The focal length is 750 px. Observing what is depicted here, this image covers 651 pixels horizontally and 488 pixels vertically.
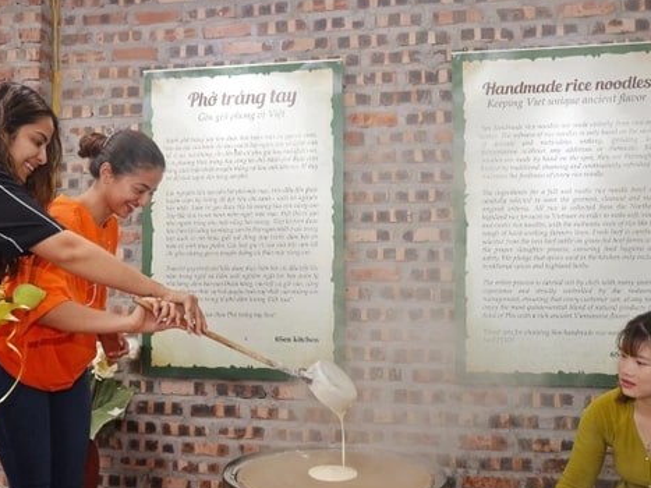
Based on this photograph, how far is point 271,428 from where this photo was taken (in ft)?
10.5

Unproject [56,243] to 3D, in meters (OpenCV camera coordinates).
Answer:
(-0.64, 0.00, 1.76)

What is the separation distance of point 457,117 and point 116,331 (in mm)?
1707

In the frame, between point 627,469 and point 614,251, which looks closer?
point 627,469

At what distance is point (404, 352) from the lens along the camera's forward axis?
10.2ft

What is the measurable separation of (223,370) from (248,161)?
91 cm

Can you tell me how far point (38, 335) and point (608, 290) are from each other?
83.1 inches

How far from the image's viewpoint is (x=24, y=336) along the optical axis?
209 centimetres

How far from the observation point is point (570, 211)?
301 cm

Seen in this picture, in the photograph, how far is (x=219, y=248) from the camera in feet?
10.6

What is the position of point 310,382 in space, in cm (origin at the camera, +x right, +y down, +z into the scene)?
(-5, 42, 228)

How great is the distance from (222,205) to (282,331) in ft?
1.98

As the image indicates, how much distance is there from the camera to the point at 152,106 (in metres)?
3.31

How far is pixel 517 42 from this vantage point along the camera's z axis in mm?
3094

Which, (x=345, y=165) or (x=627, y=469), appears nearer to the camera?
(x=627, y=469)

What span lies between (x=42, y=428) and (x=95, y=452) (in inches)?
36.0

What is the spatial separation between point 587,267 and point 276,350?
130cm

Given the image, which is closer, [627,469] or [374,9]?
[627,469]

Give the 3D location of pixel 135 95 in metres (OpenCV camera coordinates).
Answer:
(-0.85, -0.67, 3.35)

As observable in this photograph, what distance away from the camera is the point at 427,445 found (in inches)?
122

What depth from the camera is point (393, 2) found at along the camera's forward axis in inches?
125
